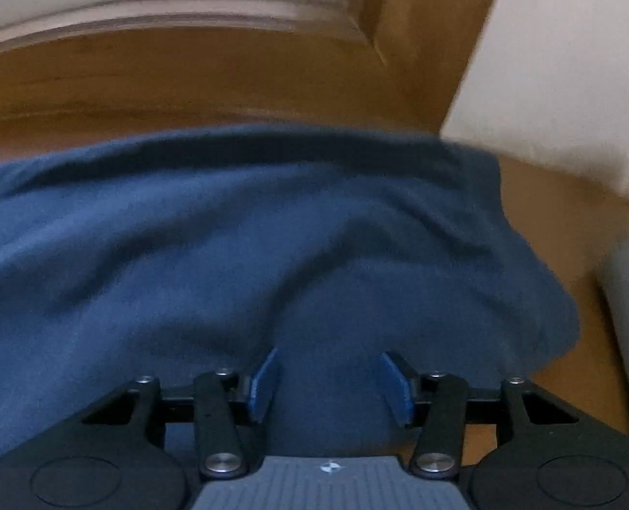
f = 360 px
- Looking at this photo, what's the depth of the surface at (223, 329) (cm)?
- 13.5 centimeters
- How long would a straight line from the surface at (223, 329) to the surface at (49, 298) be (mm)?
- 84 millimeters
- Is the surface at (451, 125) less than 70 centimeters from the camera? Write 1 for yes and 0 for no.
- 1
